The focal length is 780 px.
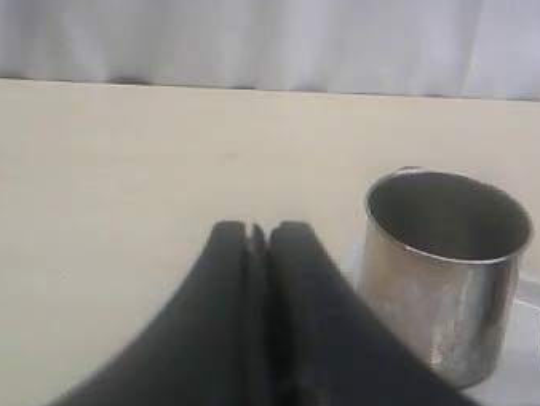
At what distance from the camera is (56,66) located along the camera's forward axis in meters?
0.687

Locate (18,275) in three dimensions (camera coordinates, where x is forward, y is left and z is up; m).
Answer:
(0.464, 0.145, -0.041)

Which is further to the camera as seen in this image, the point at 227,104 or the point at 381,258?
the point at 227,104

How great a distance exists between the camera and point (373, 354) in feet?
0.268

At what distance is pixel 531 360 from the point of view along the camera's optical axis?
0.423 meters

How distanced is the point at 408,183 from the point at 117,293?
0.572ft

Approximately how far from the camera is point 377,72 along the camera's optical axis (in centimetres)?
68.7

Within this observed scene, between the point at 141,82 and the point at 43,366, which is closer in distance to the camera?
the point at 43,366

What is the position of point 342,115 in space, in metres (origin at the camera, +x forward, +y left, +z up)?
(0.660, -0.062, 0.073)

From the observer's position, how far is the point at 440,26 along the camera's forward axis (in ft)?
2.165

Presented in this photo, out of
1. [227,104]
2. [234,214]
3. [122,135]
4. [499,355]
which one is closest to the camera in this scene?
[499,355]

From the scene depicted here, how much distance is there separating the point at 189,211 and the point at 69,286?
10.1 centimetres

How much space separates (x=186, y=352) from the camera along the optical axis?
0.081m

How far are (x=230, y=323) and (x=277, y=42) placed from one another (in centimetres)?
60.2

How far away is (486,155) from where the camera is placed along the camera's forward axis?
2.016 ft

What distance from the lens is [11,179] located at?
21.66 inches

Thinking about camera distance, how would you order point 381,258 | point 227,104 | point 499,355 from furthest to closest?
point 227,104, point 499,355, point 381,258

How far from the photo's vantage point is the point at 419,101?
0.693 m

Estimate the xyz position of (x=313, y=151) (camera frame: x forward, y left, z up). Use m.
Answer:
(0.607, -0.034, 0.040)

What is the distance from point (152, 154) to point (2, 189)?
0.109 meters

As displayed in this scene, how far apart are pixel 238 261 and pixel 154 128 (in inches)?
21.00

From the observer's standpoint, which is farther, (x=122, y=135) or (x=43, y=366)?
(x=122, y=135)
